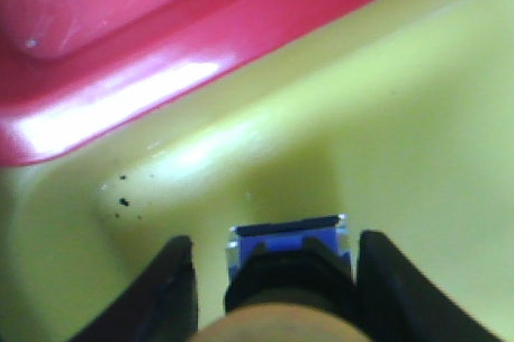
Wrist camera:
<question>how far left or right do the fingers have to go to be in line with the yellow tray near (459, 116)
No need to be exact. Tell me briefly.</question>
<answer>Looks like 0.05 m right.</answer>
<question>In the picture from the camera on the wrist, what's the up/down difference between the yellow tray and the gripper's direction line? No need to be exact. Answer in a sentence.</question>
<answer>That's 0.02 m up, gripper frame.</answer>
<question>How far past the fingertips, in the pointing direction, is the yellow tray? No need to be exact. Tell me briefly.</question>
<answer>About 0.05 m.</answer>
